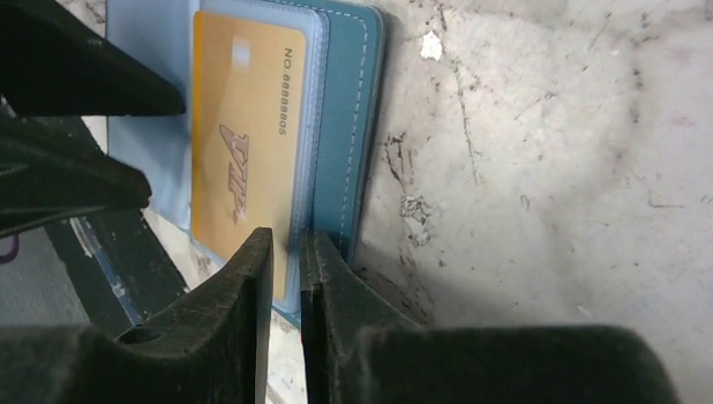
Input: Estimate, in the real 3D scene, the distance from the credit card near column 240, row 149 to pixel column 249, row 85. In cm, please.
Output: 2.2 cm
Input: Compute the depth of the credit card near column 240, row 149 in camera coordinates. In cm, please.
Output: 16.1 cm
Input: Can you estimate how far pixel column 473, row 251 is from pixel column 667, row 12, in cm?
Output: 6.1 cm
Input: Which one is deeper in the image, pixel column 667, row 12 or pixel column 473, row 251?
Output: pixel column 473, row 251
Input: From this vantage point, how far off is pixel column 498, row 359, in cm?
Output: 3.4 cm
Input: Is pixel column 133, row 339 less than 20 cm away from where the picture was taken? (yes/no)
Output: yes
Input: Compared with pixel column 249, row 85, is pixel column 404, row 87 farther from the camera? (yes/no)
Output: no
